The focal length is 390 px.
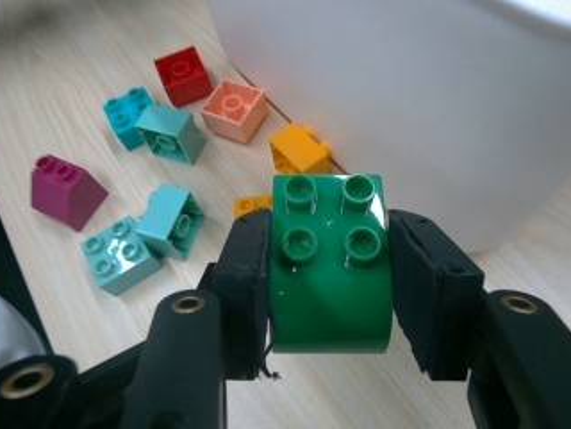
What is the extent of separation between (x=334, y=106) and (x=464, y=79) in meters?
0.082

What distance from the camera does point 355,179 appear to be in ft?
0.371

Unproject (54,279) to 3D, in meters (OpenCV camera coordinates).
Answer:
(-0.137, 0.039, 0.232)

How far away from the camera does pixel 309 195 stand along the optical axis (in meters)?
0.117

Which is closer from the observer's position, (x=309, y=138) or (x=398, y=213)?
(x=398, y=213)

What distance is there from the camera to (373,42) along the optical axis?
13.5 cm

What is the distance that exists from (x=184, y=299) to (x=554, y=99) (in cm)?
10.4

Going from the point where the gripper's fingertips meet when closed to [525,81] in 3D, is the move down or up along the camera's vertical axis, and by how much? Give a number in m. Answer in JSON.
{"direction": "up", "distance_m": 0.042}

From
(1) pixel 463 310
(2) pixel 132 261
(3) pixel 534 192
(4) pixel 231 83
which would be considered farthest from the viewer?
(4) pixel 231 83

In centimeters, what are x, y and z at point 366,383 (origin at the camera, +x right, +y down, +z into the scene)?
(4.0, 8.2, 18.7)

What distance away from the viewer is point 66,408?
5.5 cm

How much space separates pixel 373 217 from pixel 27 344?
10.51 inches

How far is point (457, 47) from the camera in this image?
108 millimetres

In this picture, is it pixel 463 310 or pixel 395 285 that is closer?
pixel 463 310

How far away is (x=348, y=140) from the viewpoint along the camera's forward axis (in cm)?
20.0

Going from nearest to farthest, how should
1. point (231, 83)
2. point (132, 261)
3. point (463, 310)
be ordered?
point (463, 310) < point (132, 261) < point (231, 83)

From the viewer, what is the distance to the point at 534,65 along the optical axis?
0.313 feet

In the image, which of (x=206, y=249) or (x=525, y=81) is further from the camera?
(x=206, y=249)

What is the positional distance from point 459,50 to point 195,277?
174mm

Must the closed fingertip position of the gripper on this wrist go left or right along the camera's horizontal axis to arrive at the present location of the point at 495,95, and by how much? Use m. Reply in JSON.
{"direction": "right", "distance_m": 0.049}

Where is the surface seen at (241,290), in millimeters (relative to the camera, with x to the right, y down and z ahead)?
(-8, 14, 72)

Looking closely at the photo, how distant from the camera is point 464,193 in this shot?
0.509 ft

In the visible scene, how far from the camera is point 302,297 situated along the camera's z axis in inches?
3.74

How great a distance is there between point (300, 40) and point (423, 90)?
71mm

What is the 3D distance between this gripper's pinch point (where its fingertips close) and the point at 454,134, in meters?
0.062

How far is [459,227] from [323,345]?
0.378ft

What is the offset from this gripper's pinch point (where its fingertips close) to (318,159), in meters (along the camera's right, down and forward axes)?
(0.007, -0.037, 0.103)
